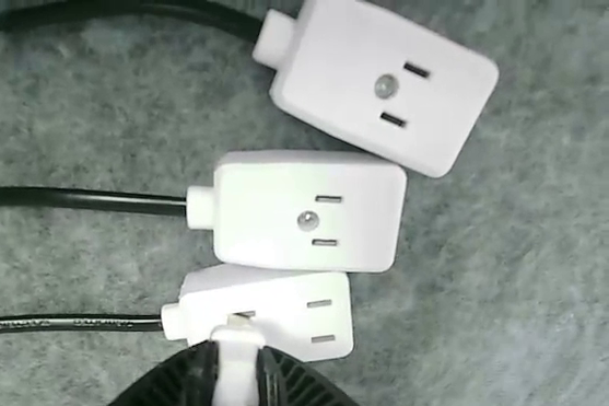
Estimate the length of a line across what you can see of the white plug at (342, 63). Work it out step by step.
Physical span ≈ 5.8 cm
Opposite edges: (264, 26), (472, 126)
Apparent span = √((472 - 264)² + (126 - 26)²) = 231 px
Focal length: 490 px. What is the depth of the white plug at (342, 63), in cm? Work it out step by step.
Distance from the camera = focal length × physical span / apparent span = 490 × 5.8 / 231 = 12.3 cm
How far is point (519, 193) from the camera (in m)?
0.151
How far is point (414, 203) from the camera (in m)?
0.150
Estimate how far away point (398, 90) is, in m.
0.121
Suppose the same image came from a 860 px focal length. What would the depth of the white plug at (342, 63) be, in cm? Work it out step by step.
Distance from the camera = focal length × physical span / apparent span = 860 × 5.8 / 231 = 21.6 cm
